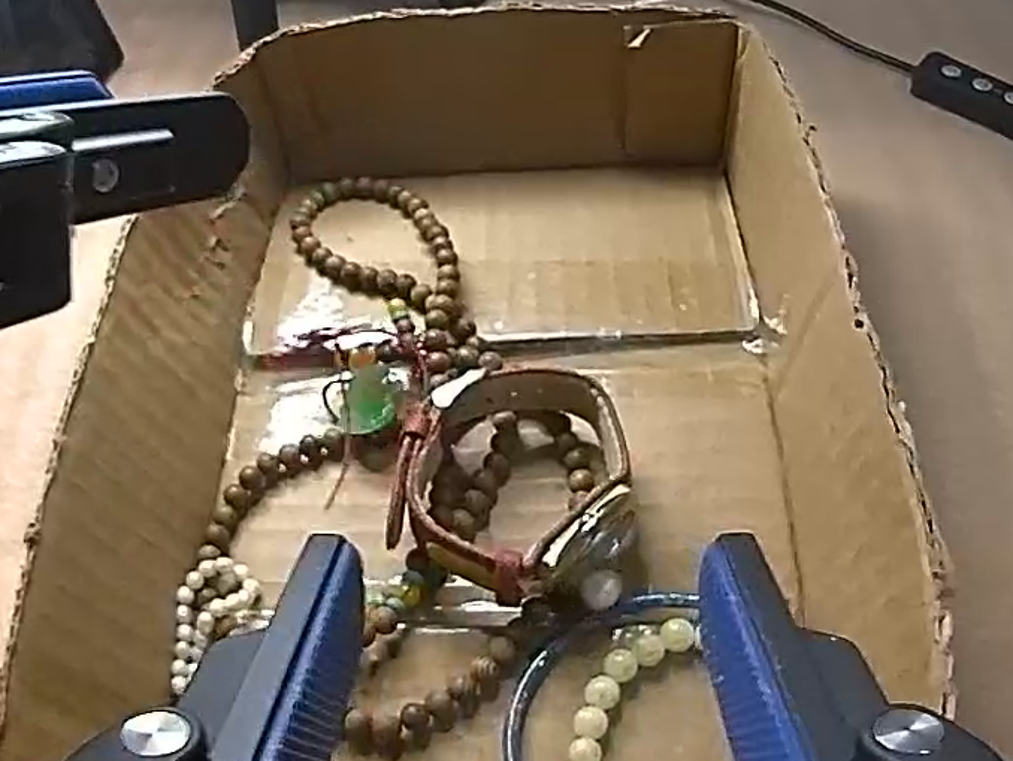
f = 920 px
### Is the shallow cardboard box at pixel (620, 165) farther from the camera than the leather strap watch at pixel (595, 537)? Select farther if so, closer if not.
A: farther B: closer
A

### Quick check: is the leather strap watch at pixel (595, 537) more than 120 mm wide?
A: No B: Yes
A

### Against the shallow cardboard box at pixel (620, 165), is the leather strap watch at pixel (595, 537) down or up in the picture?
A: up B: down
B

